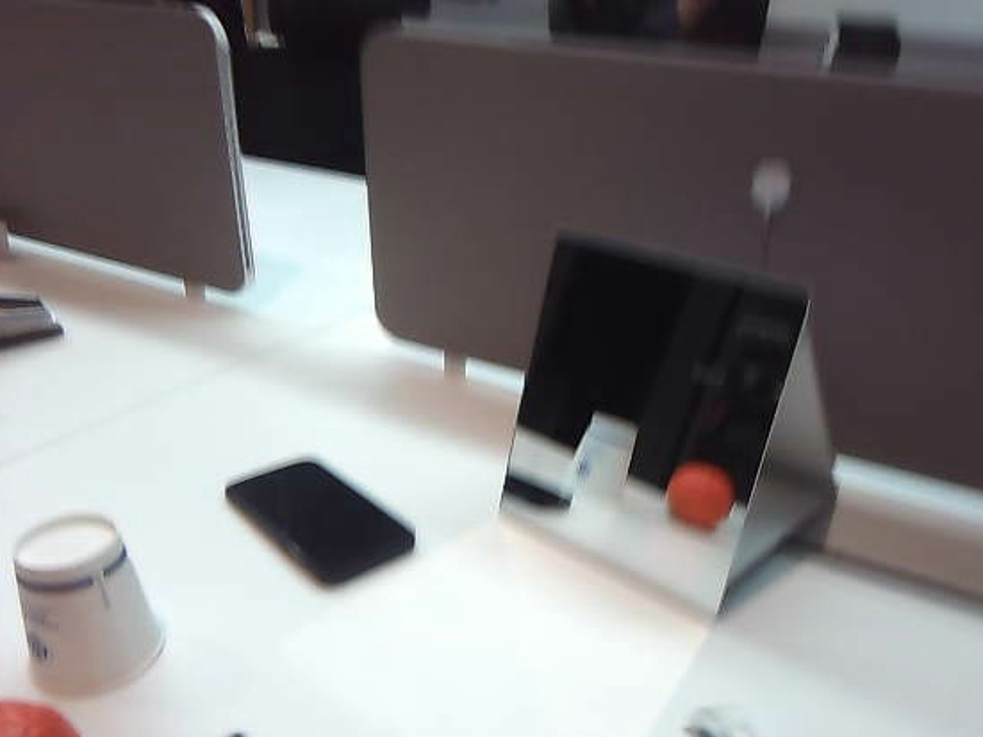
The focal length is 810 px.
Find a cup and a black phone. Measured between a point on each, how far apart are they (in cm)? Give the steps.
Cup: at (93, 634), depth: about 45.7 cm
Black phone: at (332, 530), depth: about 60.5 cm
Difference in the image plane: about 10.1 cm
Depth difference = 60.5 - 45.7 = 14.8 cm
Straight-line distance = sqrt(difference in the image plane^2 + depth difference^2) = sqrt(10.1^2 + 14.8^2) = 17.9 cm
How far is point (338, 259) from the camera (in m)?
1.227
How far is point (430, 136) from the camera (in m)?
0.772
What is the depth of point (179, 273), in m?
1.032
